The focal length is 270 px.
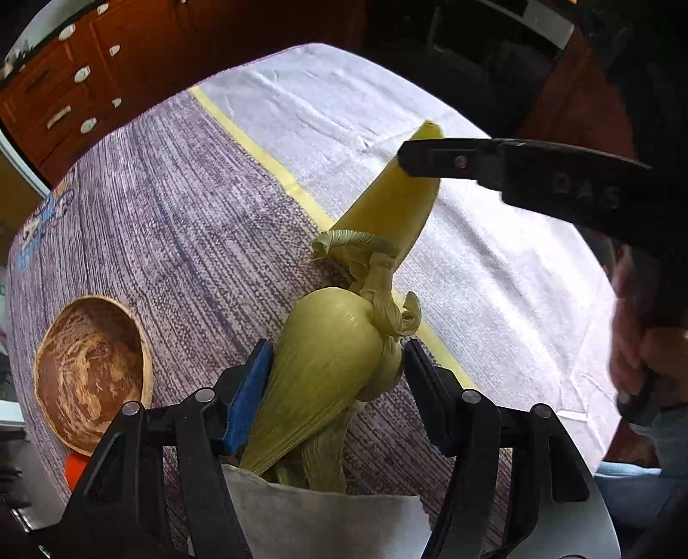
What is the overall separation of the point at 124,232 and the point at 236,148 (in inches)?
4.46

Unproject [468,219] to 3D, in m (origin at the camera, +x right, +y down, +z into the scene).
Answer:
(0.098, -0.045, 0.177)

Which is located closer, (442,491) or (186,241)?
(442,491)

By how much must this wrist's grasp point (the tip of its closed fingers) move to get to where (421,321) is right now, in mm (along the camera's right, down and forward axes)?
(50, -10, 18)

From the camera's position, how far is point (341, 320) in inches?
3.87

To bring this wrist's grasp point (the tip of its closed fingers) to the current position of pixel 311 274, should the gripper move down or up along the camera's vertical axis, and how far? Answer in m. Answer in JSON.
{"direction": "up", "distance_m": 0.037}

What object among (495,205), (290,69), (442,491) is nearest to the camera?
(442,491)

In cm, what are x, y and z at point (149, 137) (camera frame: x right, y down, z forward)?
(-19.1, -14.4, 19.0)

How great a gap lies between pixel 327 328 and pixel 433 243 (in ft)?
0.348

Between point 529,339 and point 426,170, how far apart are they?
5.54 inches

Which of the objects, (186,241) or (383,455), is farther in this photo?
(186,241)

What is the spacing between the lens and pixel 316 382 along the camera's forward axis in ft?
0.307

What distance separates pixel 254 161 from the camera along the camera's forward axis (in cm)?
18.3

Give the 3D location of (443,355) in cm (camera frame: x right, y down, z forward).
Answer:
(6.3, 4.4, 14.2)

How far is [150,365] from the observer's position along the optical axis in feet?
0.359

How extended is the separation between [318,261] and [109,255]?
163 mm

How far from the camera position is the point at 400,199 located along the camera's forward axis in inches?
4.86

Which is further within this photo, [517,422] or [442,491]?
[442,491]

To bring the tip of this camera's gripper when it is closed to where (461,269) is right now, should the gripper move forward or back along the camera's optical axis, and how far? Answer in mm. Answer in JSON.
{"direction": "forward", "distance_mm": 32}

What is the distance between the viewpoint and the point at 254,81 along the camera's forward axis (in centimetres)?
22.7

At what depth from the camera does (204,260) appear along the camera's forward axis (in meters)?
0.152

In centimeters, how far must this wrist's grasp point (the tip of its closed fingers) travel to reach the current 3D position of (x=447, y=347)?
6.7

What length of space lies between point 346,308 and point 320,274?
0.057 meters

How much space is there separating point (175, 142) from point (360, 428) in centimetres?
27.2

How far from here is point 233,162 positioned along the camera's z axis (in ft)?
0.595

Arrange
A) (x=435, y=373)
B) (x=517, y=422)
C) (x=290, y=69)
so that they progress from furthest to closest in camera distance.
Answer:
(x=290, y=69)
(x=435, y=373)
(x=517, y=422)

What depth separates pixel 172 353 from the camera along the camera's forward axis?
130 mm
